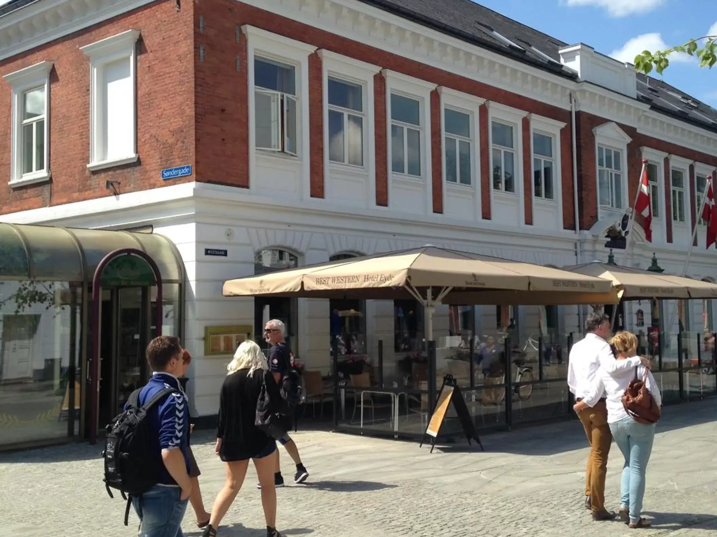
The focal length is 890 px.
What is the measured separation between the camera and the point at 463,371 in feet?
46.9

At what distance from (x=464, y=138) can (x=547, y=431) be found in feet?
31.0

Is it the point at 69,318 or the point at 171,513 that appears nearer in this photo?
the point at 171,513

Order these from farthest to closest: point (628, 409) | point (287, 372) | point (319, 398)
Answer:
point (319, 398)
point (287, 372)
point (628, 409)

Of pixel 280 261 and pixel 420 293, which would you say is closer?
pixel 420 293

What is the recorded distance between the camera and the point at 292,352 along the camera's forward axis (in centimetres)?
1779

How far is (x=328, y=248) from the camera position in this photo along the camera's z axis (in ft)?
58.8

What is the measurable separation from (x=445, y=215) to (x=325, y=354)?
502 cm

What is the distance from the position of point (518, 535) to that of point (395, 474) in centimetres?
322

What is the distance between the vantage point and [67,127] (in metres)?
18.3

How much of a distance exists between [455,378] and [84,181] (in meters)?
8.83

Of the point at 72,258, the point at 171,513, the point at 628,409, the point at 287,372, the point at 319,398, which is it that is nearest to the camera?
the point at 171,513

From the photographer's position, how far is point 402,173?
20077 millimetres

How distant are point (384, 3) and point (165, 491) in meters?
15.8

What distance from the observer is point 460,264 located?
13280mm

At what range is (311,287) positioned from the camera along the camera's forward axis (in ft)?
43.9

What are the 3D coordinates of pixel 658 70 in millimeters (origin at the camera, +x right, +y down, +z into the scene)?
(3310, -2180, 9656)

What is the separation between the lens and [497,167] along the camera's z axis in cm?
2289

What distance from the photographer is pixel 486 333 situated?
17.9 metres

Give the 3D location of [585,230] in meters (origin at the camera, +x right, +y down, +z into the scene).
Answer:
(6.60, -1.11, 25.62)

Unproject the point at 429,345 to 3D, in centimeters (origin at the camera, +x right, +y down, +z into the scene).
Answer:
(104, 111, 1300)

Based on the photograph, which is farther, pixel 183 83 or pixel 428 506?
pixel 183 83

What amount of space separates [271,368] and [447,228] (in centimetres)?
1209
